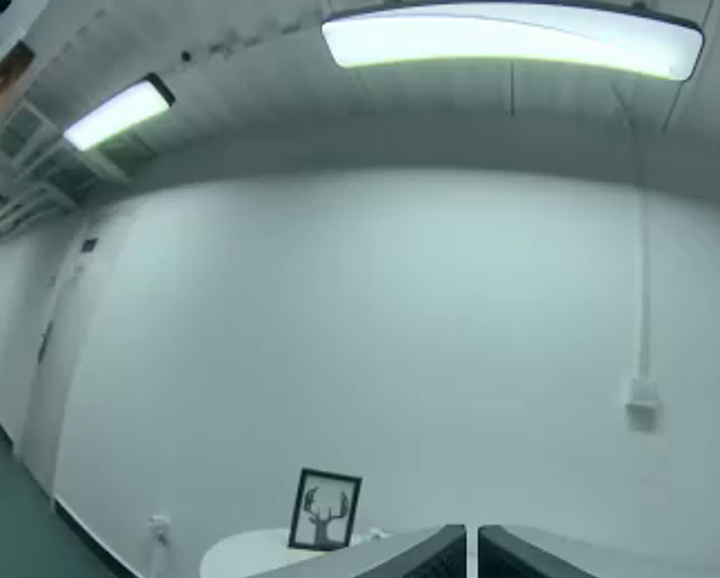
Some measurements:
Of the spot at pixel (292, 405) and the spot at pixel (196, 210), the shallower in depth is the spot at pixel (292, 405).
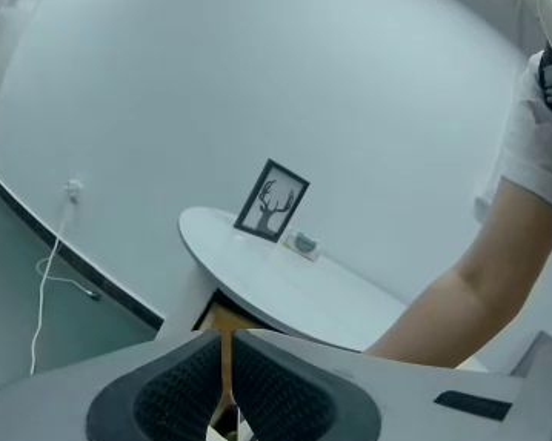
Of the spot at pixel (322, 46) and the spot at pixel (308, 242), the shallower in depth is the spot at pixel (308, 242).
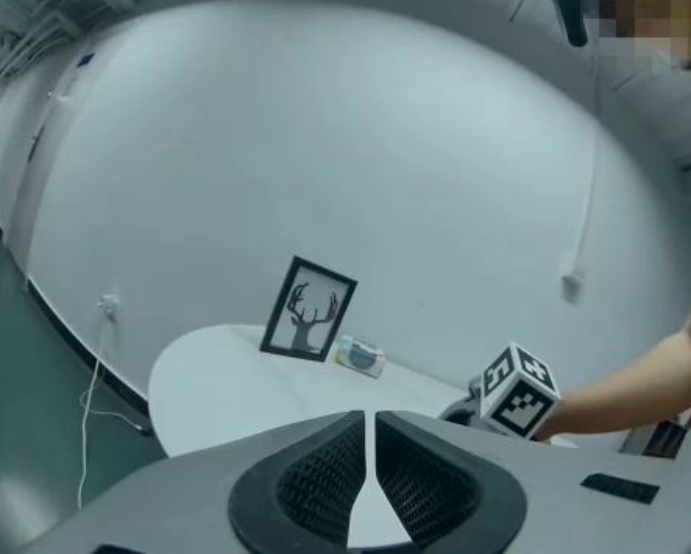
Of the spot at pixel (329, 509) and the spot at pixel (401, 164), the shallower in depth is the spot at pixel (329, 509).
